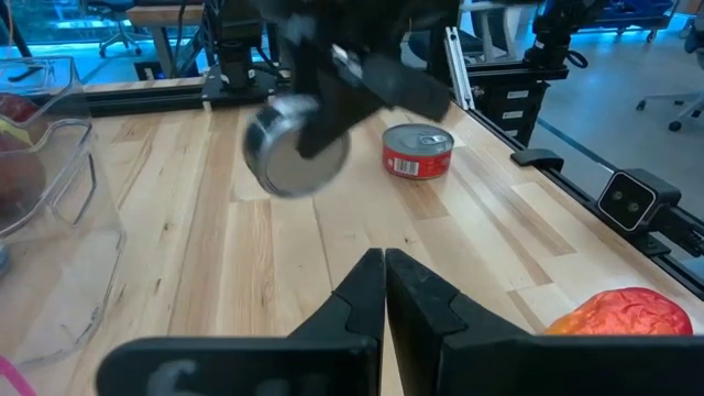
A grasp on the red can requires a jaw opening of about 7.7 centimeters.
